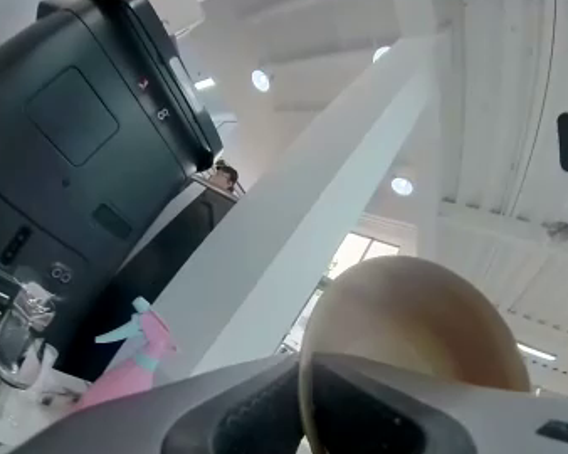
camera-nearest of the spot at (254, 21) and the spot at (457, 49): spot at (457, 49)
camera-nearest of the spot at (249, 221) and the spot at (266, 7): spot at (249, 221)
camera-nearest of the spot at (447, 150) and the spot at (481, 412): spot at (481, 412)
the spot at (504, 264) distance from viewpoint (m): 2.24
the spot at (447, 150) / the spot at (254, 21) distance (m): 3.73
